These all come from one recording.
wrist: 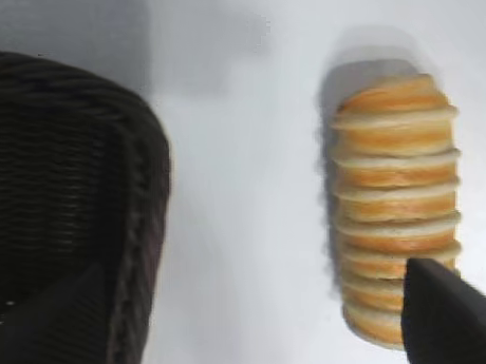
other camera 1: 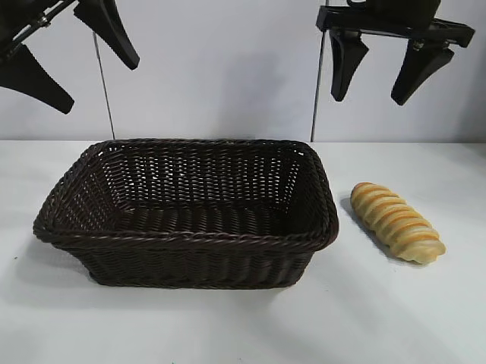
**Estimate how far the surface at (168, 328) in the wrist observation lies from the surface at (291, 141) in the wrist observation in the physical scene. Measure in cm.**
13.1

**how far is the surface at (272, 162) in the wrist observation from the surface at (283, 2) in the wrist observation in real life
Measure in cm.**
8.5

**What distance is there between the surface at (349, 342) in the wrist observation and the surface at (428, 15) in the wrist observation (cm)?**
18.6

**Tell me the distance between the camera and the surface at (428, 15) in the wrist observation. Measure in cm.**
28.0

